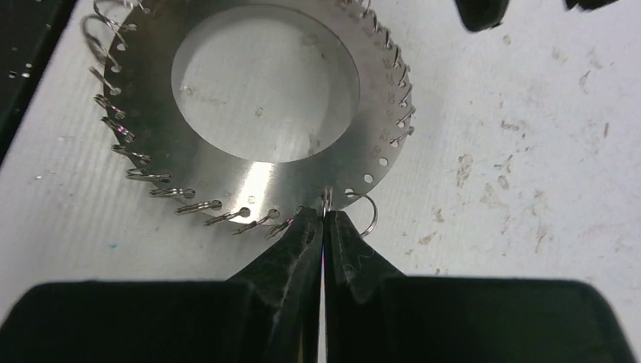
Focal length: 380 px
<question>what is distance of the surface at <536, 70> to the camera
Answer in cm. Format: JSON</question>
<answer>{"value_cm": 26.1}</answer>
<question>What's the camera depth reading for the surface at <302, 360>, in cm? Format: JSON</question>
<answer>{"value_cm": 8.8}</answer>
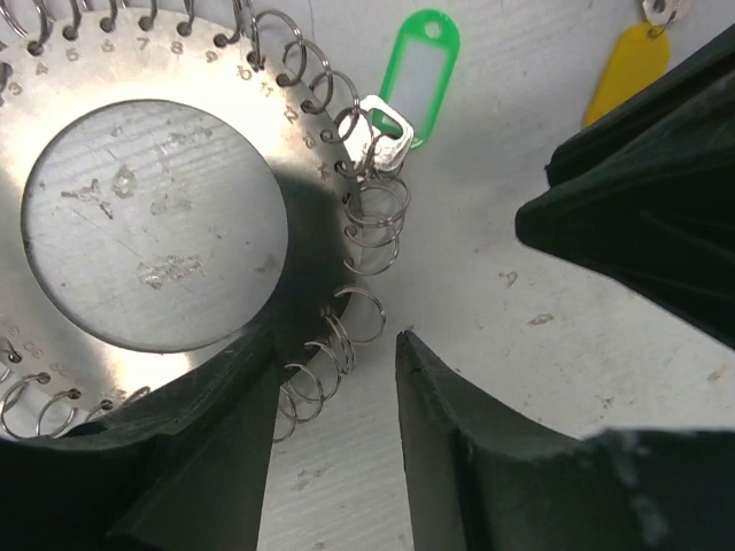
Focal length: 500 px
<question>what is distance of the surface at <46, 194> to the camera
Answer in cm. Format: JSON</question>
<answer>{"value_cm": 16.0}</answer>
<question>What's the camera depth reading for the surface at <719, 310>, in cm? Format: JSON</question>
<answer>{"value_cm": 11.4}</answer>
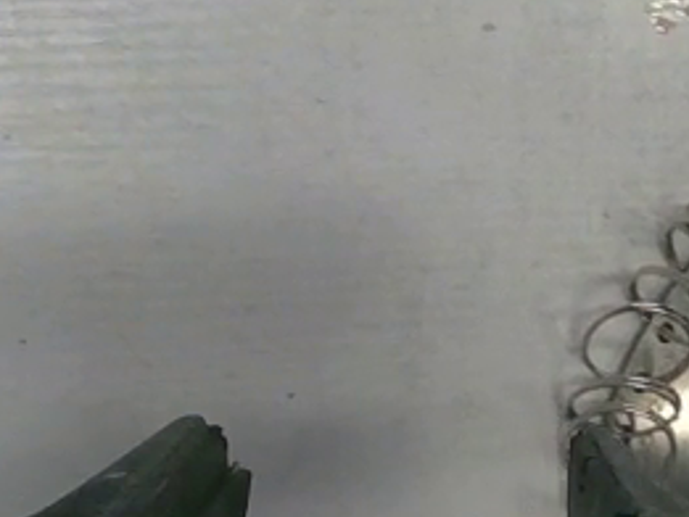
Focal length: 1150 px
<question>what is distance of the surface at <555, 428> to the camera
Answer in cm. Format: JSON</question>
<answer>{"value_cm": 22.9}</answer>
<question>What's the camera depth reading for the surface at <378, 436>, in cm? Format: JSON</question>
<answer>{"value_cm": 21.8}</answer>
